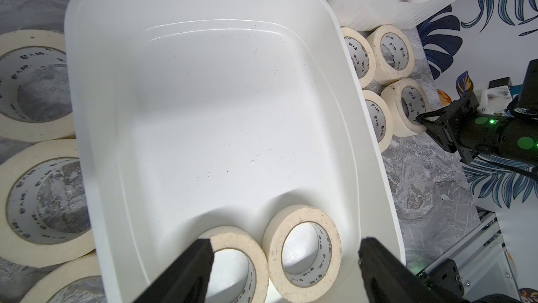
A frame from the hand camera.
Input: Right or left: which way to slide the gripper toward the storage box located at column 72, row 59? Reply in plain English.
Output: To bring the tool in line with the storage box, nudge it left.
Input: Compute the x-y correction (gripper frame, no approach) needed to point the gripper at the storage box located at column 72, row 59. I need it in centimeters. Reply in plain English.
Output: The in-plane displacement from the gripper axis to the storage box located at column 72, row 59 amounts to 19.4 centimetres left and 6.2 centimetres up.
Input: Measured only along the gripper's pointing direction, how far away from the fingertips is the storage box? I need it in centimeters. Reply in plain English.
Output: Depth-wise, along the approach, the storage box lies in front of the fingers by 13.2 centimetres.
